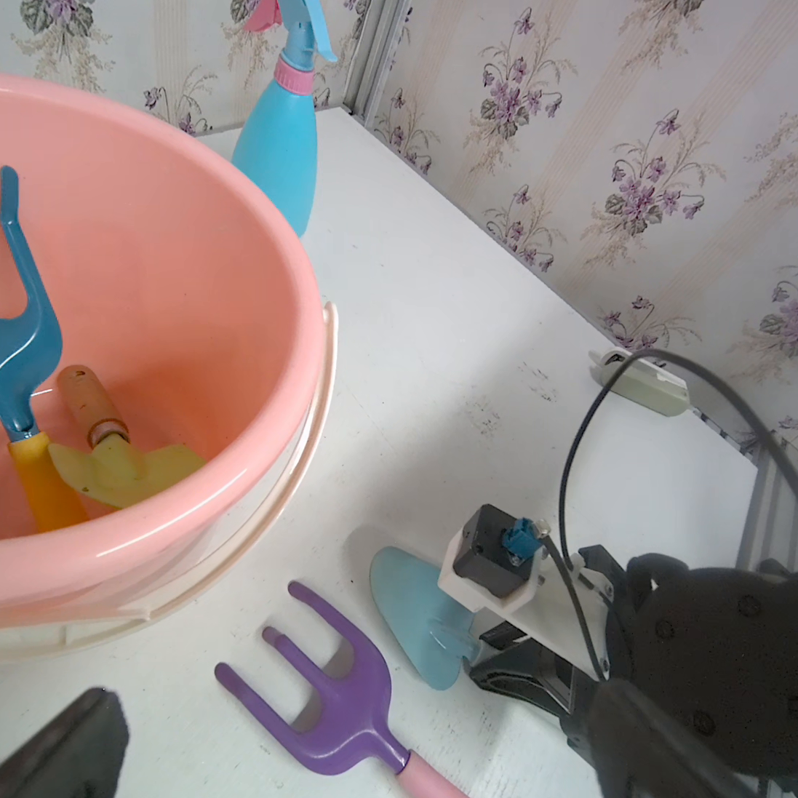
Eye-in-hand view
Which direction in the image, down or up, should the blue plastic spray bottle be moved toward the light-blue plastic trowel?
Down.
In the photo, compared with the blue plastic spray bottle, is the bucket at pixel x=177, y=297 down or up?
Down.
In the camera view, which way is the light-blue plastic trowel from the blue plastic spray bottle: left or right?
Right.
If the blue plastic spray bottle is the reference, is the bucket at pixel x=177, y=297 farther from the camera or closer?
Closer.
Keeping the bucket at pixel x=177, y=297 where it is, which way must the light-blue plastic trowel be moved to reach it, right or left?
Left.
